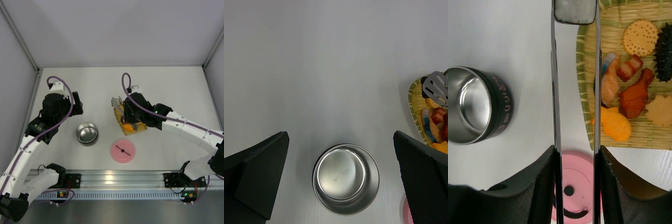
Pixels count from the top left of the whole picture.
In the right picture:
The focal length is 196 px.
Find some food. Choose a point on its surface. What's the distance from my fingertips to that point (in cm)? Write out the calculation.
Where the fingertips would meet: pixel (577, 147), depth ≈ 14.9 cm
Food: pixel (632, 95), depth ≈ 25.7 cm
Forward = object depth − fingertip depth = 25.7 − 14.9 = 10.8 cm
Right of the fingertips ≈ 7.0 cm
Down from the fingertips ≈ -5.4 cm
Total distance = √(forward² + right² + down²) = √(10.8² + 7.0² + (-5.4)²) = 14.0 cm
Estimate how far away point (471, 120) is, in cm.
35.2
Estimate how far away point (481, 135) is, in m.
0.282
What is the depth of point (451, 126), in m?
0.329
